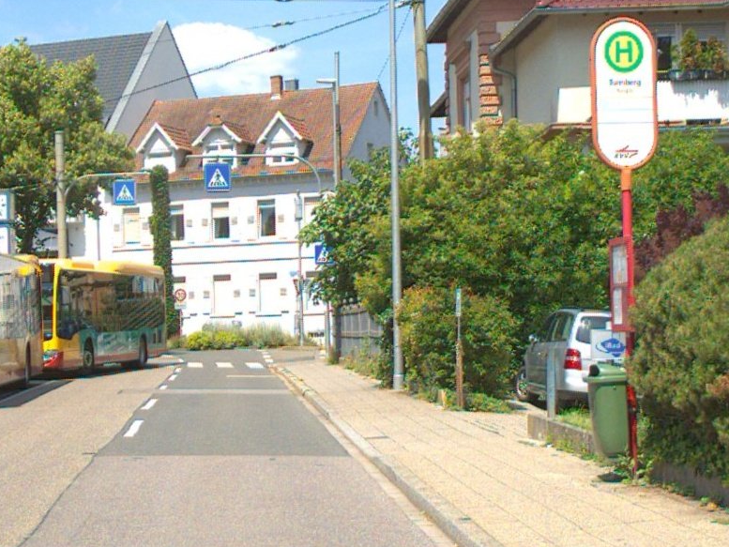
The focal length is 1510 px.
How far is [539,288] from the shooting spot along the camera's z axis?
27.7 meters

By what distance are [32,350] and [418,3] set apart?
11878 mm

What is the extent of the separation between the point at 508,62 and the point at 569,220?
33.8ft

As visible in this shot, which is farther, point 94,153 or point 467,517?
point 94,153

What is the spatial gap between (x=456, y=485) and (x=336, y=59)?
126 ft

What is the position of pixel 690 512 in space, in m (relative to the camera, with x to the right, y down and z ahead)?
(2.19, 1.54, 10.34)

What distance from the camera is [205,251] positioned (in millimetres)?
78886

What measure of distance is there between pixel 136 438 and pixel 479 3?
2084 cm

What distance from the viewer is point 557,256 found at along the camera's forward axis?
27.6 meters

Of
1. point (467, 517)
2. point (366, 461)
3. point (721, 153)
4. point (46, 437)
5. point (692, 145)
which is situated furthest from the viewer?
point (721, 153)

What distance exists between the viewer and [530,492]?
1219 centimetres

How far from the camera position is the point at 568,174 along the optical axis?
28093 mm

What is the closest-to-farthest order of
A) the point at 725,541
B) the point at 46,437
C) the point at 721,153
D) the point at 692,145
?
the point at 725,541, the point at 46,437, the point at 692,145, the point at 721,153

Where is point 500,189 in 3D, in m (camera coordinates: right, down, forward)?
(2.48, -1.45, 28.07)

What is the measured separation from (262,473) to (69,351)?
25.2m

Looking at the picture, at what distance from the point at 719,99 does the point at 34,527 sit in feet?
73.4

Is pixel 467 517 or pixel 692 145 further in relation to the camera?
pixel 692 145

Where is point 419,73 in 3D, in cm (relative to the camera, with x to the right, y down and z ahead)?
(106, -369, 2975)

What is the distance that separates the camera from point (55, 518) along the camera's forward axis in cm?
1154

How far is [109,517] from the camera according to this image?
11604mm

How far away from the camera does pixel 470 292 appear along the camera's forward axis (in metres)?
28.1

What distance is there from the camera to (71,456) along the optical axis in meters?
16.8

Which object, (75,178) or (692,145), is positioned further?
(75,178)
